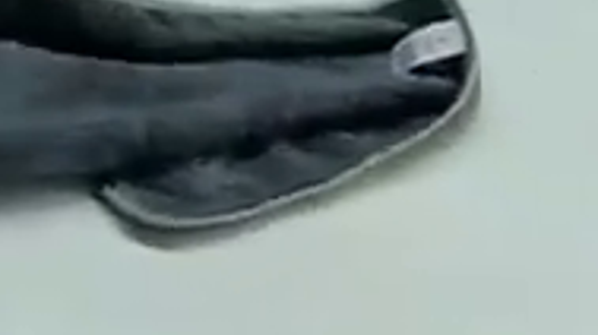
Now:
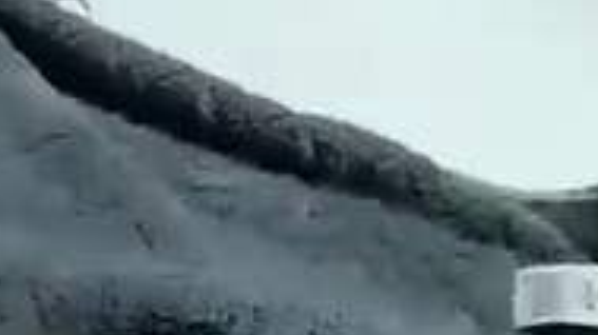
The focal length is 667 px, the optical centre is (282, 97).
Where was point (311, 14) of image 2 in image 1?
out of view
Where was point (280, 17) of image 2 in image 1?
out of view
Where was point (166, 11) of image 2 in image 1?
out of view
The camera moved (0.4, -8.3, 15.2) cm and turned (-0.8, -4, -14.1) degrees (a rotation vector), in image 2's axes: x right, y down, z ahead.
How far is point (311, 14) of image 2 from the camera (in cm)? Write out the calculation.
Same point in image 1: out of view, so can't triangulate
Depth ≈ 47.8 cm
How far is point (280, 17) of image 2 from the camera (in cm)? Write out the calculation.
Same point in image 1: out of view, so can't triangulate
Depth ≈ 46.2 cm
